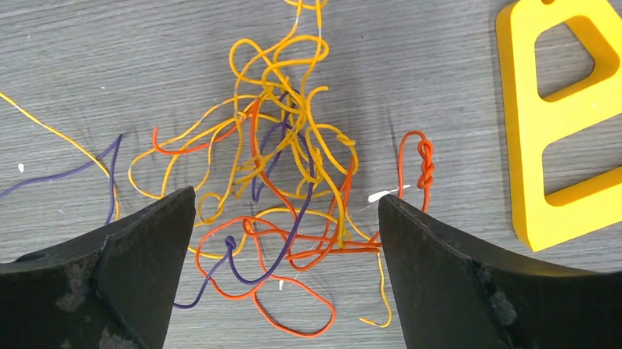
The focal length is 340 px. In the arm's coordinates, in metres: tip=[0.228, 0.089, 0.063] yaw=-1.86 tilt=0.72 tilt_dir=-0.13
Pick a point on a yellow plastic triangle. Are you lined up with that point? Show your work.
Yellow plastic triangle: at (554, 217)
Spot straight below the gripper: (298, 175)
Gap right in the image ~ 0.136 m
Gap up in the image ~ -0.016 m
Image right, in the arm's axes = (cos(yaw), sin(yaw)) = (cos(-1.86), sin(-1.86)) = (-0.285, -0.958)
Image up, in the arm's axes = (-sin(yaw), cos(yaw)) = (0.958, -0.285)
Move = gap right * image right + gap up * image up = 0.136 * (-0.285, -0.958) + (-0.016) * (0.958, -0.285) = (-0.054, -0.126) m
Goal = tip + move = (0.228, 0.089) + (-0.054, -0.126) = (0.174, -0.037) m
Length of the move = sqrt((-0.054)**2 + (-0.126)**2) = 0.137 m
Lined up (within 0.02 m)? 0.137 >= 0.02, so no
